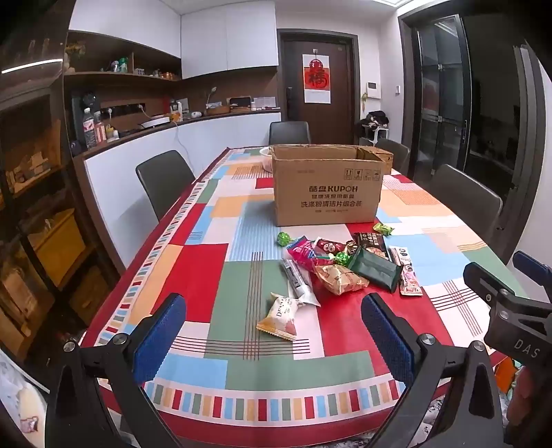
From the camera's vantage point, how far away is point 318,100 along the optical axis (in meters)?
2.170

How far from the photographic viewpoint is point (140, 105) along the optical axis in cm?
139.0

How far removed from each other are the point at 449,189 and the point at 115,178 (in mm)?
1497

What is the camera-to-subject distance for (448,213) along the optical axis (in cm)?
47.7

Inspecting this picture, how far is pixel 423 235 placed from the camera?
0.400m

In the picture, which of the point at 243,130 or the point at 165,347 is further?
the point at 243,130

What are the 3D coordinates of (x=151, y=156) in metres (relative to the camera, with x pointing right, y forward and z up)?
(-0.799, 1.155, 0.509)

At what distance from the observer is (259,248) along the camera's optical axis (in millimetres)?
396

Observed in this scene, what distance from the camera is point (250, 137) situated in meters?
2.007

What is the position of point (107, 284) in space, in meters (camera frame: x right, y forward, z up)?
(-0.980, 0.945, -0.292)

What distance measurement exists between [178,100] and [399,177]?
2437mm

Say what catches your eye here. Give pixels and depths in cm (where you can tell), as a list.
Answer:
- long pink stick pack (409,276): 29.1 cm
- table (242,369): 20.5 cm
- bowl (266,157)
- open cardboard box (328,186): 39.8 cm
- dark green pouch (374,269): 30.0 cm
- tan crinkled bag (340,277): 26.9 cm

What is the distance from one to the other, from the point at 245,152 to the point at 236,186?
61.3 cm

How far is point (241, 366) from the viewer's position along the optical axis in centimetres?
20.8

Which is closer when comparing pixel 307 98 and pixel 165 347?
pixel 165 347

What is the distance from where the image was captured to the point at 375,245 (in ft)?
1.180

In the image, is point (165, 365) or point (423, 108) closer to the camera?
point (165, 365)

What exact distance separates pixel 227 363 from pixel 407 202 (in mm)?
613
